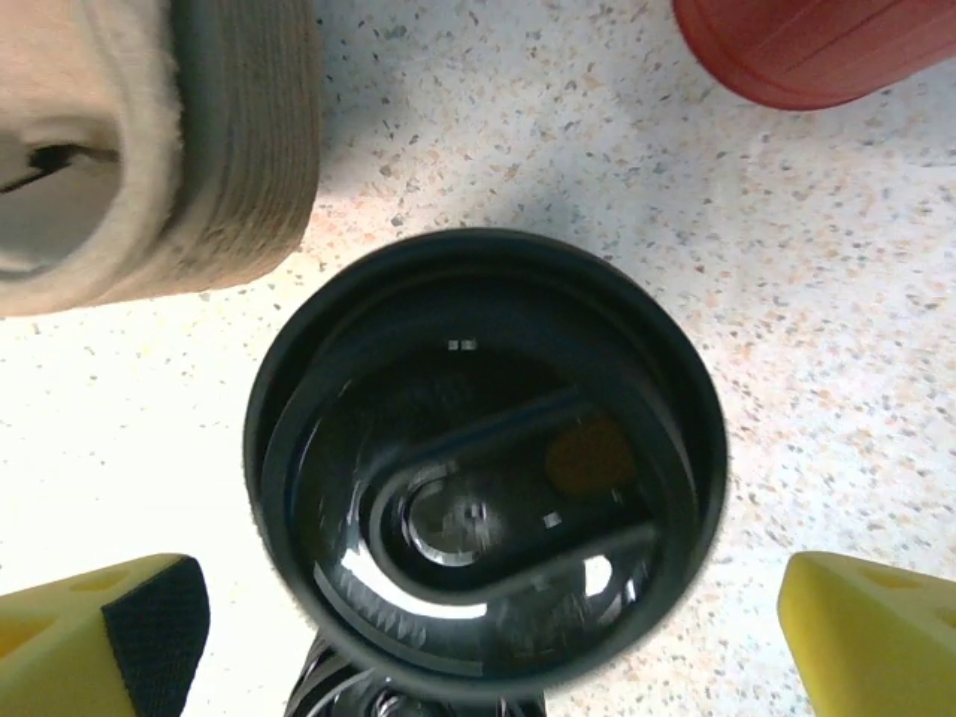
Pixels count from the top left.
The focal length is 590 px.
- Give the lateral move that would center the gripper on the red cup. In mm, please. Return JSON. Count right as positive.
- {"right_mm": 78}
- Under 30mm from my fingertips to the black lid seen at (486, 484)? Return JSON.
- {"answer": true}
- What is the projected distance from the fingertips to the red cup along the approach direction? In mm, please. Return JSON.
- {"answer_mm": 104}
